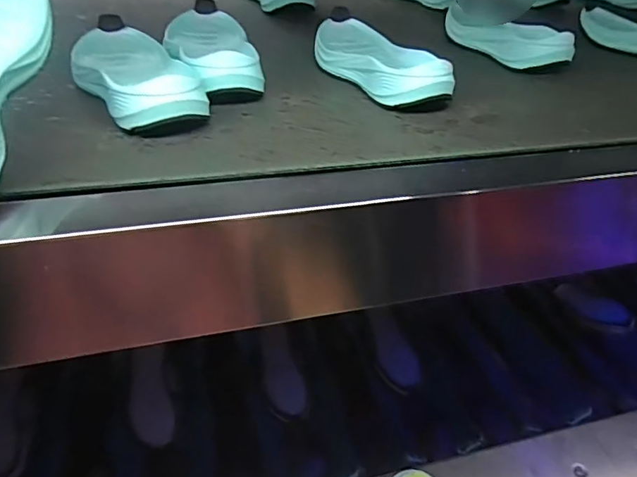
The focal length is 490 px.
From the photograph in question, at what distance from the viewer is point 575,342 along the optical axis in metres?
0.88

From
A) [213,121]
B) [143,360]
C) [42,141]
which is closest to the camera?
[42,141]

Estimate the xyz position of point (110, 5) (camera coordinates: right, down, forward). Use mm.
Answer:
(-265, -295, 676)

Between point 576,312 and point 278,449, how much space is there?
1.998ft

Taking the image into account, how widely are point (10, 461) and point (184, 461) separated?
22.0 cm

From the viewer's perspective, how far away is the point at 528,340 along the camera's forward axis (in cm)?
88.4

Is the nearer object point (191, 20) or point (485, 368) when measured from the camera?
point (191, 20)

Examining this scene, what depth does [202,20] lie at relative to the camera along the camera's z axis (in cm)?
54.7

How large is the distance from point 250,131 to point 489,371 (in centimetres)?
59.9

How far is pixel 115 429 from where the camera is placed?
0.66 m

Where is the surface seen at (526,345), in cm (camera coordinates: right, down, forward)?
(37.9, 19.5, 87.6)

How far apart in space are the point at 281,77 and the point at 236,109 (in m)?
0.09

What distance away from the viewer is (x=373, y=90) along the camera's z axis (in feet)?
1.50

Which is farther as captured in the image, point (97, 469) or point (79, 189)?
point (97, 469)

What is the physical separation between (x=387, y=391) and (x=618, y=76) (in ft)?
1.69

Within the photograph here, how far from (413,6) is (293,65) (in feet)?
1.12

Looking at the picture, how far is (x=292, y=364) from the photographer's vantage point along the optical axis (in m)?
0.75

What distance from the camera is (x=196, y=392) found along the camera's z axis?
2.324ft

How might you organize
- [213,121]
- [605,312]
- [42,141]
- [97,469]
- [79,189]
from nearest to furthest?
[79,189]
[42,141]
[213,121]
[97,469]
[605,312]

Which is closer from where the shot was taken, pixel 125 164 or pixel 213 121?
pixel 125 164

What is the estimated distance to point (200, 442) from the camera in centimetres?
66.9

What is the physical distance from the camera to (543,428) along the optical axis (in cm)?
70.9

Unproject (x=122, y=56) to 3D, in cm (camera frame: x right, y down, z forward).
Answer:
(-17.5, -16.1, 46.8)
